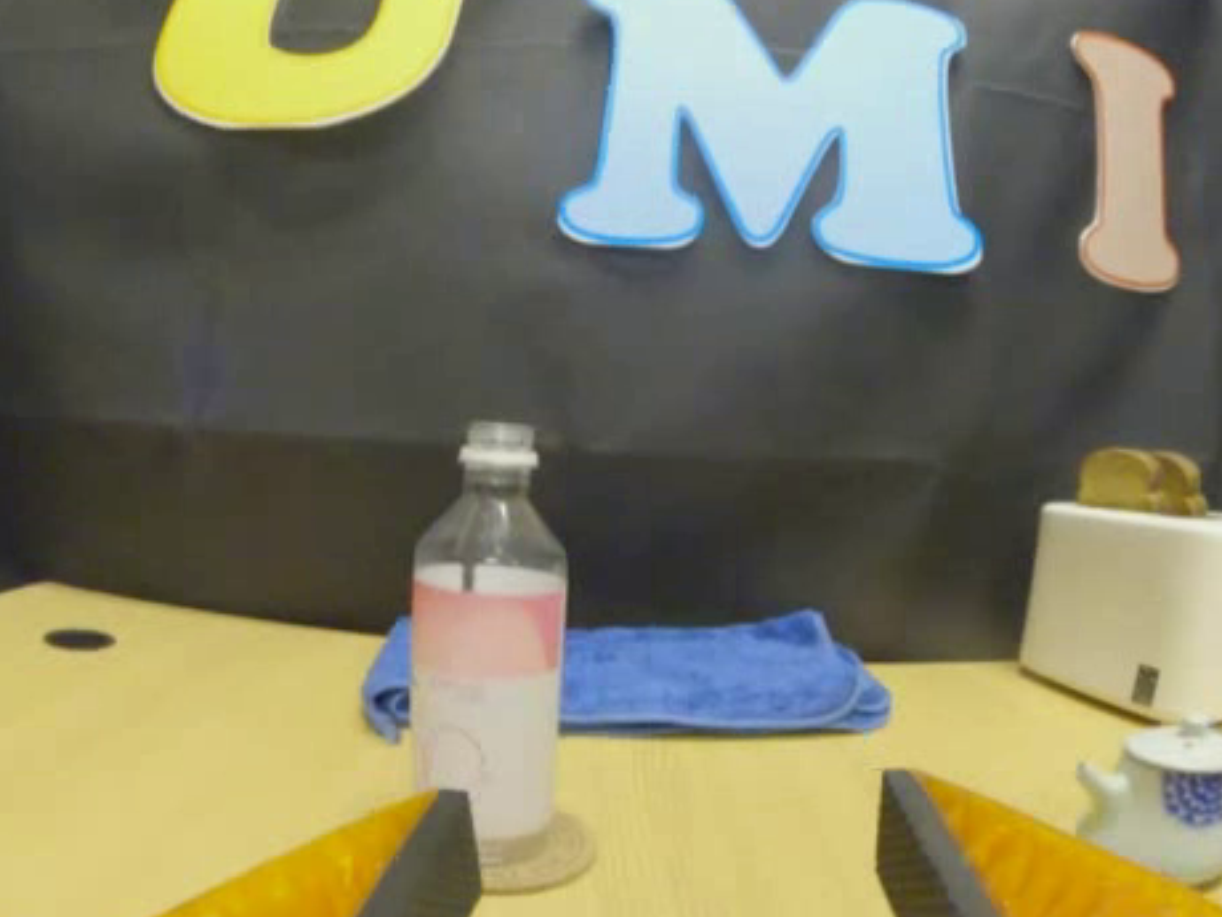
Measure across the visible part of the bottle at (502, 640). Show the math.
Real span ≈ 5.9 cm
Opposite edges: (414, 636), (562, 644)
Span in the image = sqrt((562 - 414)^2 + (644 - 636)^2) = 148 px
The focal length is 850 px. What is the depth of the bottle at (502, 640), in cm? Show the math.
Depth = focal length * real span / span in the image = 850 * 5.9 / 148 = 33.9 cm
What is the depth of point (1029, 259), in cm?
72.4
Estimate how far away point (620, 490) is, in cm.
67.1
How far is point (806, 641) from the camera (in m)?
0.646
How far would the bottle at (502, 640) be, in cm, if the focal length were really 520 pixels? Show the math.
Depth = focal length * real span / span in the image = 520 * 5.9 / 148 = 20.7 cm
